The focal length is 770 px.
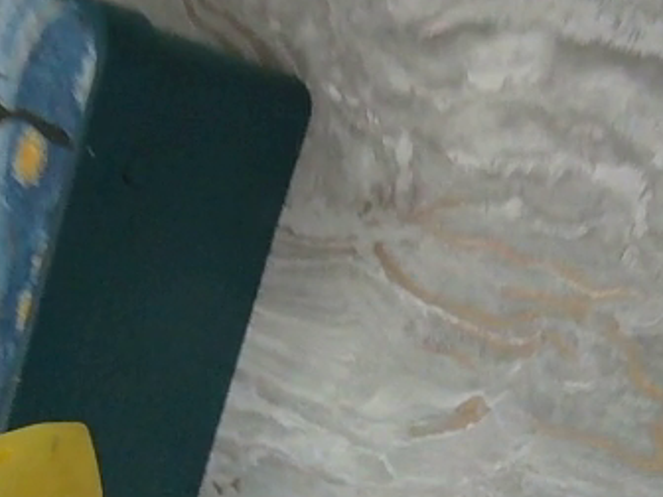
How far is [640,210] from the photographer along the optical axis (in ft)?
0.55

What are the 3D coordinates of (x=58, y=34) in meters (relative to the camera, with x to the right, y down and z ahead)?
(-0.062, -0.049, 0.176)

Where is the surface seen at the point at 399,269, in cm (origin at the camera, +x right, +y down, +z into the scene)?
(1.9, 0.5, 20.9)

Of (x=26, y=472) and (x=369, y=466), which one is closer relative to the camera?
(x=26, y=472)

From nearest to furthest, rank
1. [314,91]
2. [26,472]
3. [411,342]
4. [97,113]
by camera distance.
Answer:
1. [26,472]
2. [97,113]
3. [411,342]
4. [314,91]

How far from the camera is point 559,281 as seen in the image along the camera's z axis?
0.18 metres

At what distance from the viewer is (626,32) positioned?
0.17m

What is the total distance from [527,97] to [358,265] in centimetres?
6.6

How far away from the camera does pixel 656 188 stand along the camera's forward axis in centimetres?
16.7

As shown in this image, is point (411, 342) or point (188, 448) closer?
point (411, 342)

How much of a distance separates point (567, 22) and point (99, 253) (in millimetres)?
125

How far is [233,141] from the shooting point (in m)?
0.21

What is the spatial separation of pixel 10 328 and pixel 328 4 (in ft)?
0.41

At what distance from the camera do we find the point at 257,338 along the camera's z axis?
23.9 cm

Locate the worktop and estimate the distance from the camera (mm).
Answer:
(604,204), 174 mm

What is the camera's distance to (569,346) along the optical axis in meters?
0.18

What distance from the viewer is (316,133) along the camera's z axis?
228mm

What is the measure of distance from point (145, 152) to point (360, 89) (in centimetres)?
6.6
